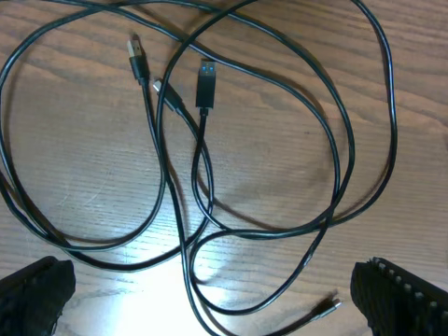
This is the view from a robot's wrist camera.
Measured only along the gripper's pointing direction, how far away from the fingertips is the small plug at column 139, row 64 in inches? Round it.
7 inches
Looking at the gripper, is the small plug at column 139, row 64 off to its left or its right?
left
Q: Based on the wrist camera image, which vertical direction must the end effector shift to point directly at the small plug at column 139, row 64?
up
